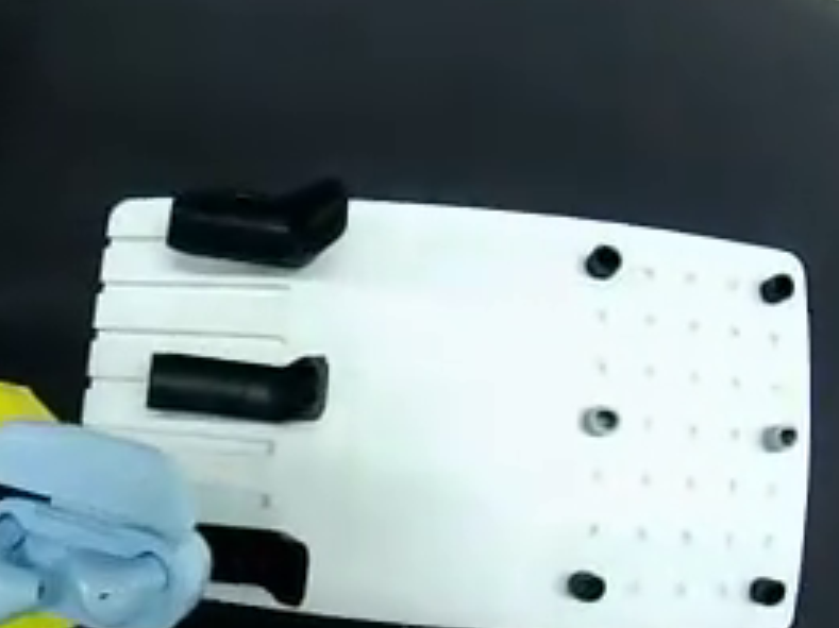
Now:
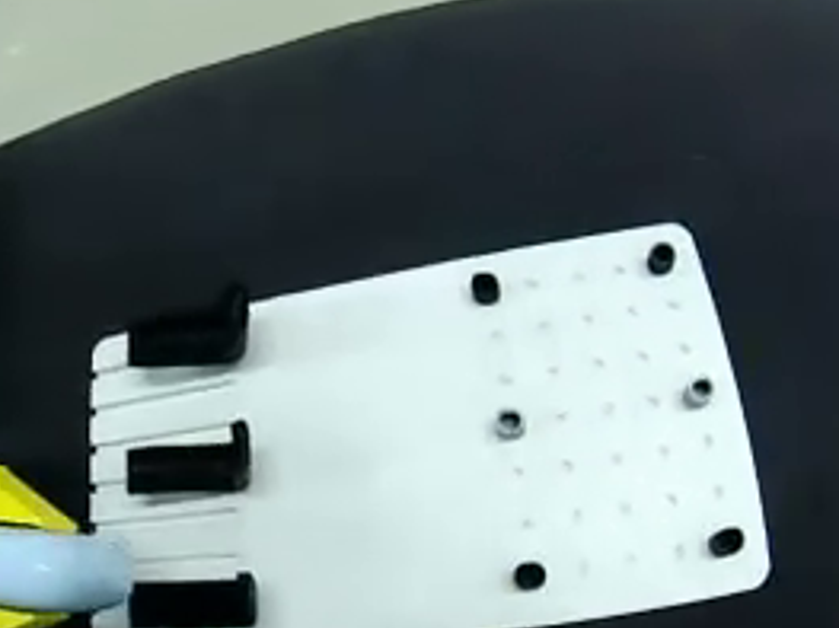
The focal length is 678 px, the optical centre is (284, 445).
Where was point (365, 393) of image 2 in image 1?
[449, 343]
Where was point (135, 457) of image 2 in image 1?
[162, 364]
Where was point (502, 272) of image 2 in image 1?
[625, 251]
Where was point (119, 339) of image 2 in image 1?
[154, 205]
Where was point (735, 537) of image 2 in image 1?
[776, 588]
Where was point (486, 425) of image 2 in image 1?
[576, 414]
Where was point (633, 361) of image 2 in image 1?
[726, 387]
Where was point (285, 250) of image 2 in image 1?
[368, 144]
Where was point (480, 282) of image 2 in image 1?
[601, 254]
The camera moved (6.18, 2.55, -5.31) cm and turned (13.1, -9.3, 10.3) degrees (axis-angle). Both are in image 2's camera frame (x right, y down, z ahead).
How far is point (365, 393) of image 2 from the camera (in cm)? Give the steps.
Same point in image 1: (449, 343)
Lens distortion: small
Corrected for the turn = (449, 343) rotated by (-13.1, 9.3, -10.3) degrees = (560, 458)
Shift in x = 560 - 365 = 195 px
Pixels from centre = 560 - 284 = 276 px
Depth = (focal length · move right - pixels from centre · move ahead) / shift = (678 · 6.18 - 276 · (-5.31)) / 195 = (4190.04 - (-1465.56)) / 195 = 5655.6 / 195 = 29.0 cm
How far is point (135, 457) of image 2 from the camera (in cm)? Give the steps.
Same point in image 1: (162, 364)
Lens distortion: small
Corrected for the turn = (162, 364) rotated by (-13.1, 9.3, -10.3) degrees = (275, 532)
Shift in x = 275 - 135 = 140 px
Pixels from centre = 275 - 284 = -9 px
Depth = (focal length · move right - pixels from centre · move ahead) / shift = (678 · 6.18 - (-9) · (-5.31)) / 140 = (4190.04 - 47.79) / 140 = 4142.25 / 140 = 29.6 cm
